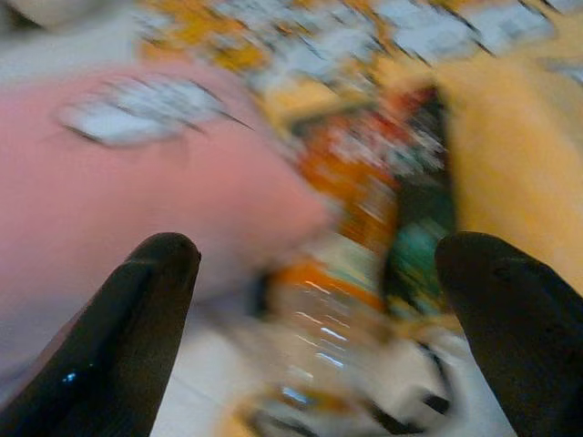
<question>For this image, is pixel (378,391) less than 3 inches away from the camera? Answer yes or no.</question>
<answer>No</answer>
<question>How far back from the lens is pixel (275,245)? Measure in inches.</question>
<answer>7.6</answer>
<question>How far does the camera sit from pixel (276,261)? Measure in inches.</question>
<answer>7.8</answer>
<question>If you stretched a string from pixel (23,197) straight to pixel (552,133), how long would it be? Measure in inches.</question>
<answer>11.2</answer>
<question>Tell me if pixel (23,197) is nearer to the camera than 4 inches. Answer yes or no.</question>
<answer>No</answer>
